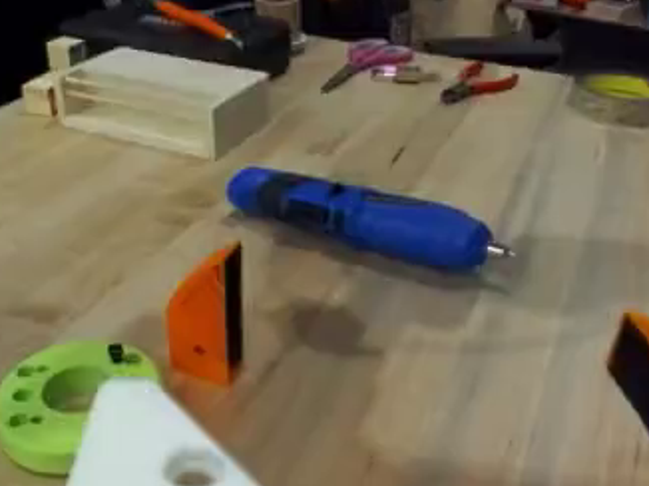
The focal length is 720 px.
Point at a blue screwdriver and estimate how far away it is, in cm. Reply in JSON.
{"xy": [411, 230], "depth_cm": 50.8}
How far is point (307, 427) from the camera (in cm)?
39.3
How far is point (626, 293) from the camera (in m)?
0.51
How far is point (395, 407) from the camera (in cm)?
40.8
